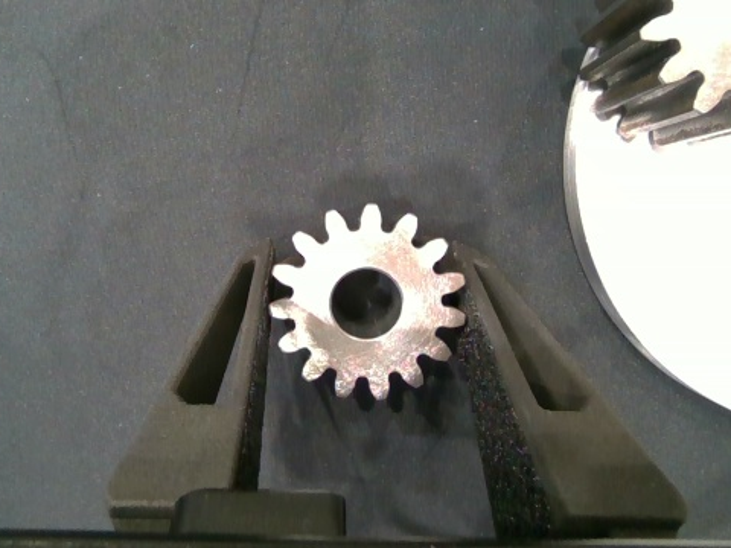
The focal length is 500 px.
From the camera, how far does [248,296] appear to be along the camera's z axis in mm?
101

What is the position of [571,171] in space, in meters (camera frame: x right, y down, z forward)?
(0.050, -0.025, 0.125)

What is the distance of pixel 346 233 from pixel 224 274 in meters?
0.04

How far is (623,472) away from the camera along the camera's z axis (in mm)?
71

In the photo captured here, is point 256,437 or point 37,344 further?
point 37,344

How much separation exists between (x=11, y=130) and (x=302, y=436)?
117mm

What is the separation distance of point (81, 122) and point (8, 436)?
0.09 metres

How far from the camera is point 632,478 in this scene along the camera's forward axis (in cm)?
7.0

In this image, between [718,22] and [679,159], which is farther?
[679,159]

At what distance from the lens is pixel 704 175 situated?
0.12 meters

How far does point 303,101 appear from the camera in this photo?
0.13 meters

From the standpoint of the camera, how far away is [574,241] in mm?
130

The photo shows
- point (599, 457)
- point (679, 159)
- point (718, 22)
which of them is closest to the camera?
point (599, 457)

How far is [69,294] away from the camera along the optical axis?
5.13 inches

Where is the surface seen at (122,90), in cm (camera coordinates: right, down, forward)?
(-6.5, -4.9, 12.6)

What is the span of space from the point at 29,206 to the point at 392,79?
104 mm

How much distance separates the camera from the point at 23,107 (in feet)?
0.41
